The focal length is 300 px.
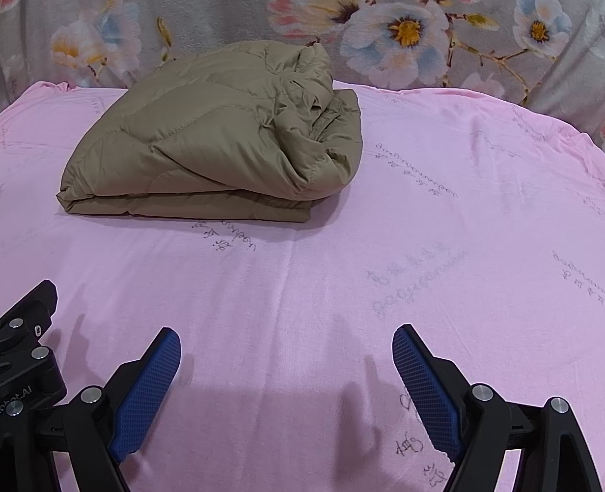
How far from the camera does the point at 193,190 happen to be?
0.677 feet

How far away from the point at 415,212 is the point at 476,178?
0.13 metres

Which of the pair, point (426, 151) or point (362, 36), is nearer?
point (426, 151)

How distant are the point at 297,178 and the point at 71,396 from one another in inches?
7.35

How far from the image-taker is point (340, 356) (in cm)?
14.7

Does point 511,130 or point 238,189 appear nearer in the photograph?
point 238,189

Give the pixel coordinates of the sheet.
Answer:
(433, 241)

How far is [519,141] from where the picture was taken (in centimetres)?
43.4

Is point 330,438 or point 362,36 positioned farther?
point 362,36

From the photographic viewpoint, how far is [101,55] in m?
0.46

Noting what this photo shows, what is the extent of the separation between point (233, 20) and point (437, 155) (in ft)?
1.43

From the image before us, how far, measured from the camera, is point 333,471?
0.10 m

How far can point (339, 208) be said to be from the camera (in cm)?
25.1

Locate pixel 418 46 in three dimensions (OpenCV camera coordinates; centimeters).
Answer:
(23.0, -38.9, 46.8)

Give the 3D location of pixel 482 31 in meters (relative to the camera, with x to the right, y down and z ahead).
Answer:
(0.363, -0.424, 0.408)

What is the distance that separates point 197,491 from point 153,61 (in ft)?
2.27

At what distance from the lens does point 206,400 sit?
123mm

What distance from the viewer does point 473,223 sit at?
243 mm
